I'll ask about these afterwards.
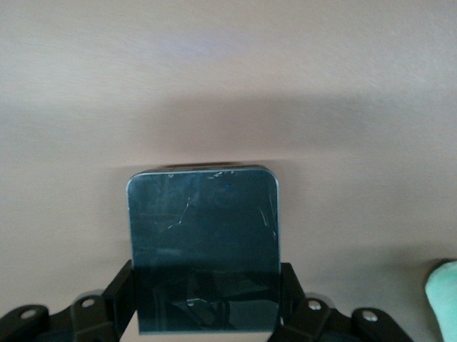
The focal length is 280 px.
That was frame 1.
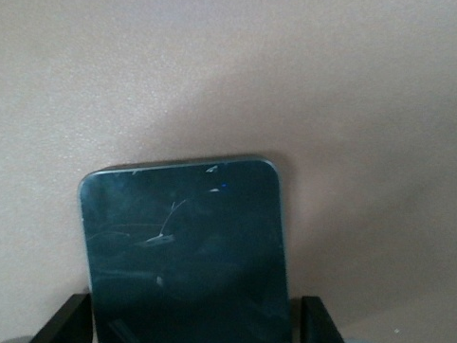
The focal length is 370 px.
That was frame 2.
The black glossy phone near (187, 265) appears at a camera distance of 13.6 centimeters.
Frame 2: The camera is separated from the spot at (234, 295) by 13.7 centimeters.
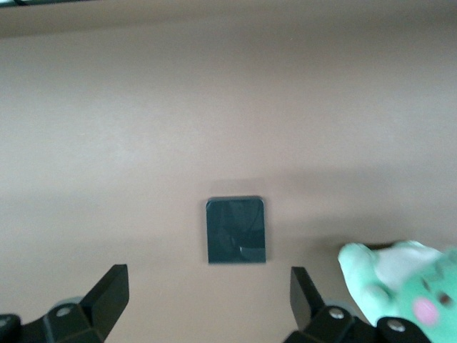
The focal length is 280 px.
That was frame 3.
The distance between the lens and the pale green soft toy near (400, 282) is 24.2 centimeters.
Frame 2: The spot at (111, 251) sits 13.6 centimeters from the camera.
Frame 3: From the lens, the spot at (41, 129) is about 35.9 centimeters away.
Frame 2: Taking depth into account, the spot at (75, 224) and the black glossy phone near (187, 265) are 4.9 centimeters apart.
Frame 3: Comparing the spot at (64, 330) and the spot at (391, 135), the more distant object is the spot at (391, 135).
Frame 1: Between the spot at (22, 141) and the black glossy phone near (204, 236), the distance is 11.2 centimeters.
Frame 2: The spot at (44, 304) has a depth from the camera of 14.9 centimeters.
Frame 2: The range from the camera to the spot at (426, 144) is 13.9 centimeters.
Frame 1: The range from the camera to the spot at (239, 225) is 13.9 centimeters.
